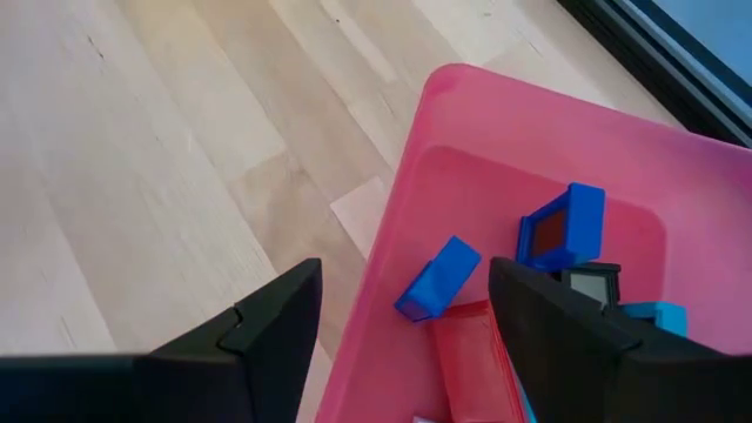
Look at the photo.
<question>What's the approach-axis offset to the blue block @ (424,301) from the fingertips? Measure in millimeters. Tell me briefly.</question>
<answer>To be level with the blue block @ (424,301), the gripper must still advance 42 millimeters.</answer>
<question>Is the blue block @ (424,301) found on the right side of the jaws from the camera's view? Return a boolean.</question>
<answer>true</answer>
